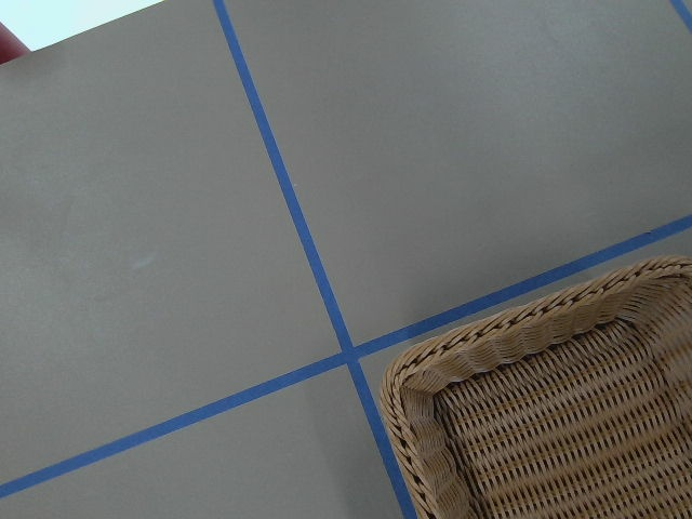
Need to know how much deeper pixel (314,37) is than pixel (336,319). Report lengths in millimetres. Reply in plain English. Around 67 mm, I think.
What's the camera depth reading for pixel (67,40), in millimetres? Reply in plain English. Roughly 518 mm.
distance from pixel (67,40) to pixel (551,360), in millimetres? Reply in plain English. Estimated: 557 mm.
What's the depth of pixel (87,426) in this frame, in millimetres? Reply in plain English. It's roughly 419 mm from the lens.
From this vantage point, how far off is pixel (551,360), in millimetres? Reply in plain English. Approximately 387 mm.
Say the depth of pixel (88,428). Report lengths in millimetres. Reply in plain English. Pixel (88,428) sits about 419 mm away.
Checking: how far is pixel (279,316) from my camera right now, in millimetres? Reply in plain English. Depth: 428 mm.
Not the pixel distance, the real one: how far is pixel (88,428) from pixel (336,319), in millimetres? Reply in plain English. Somewhere around 227 mm.
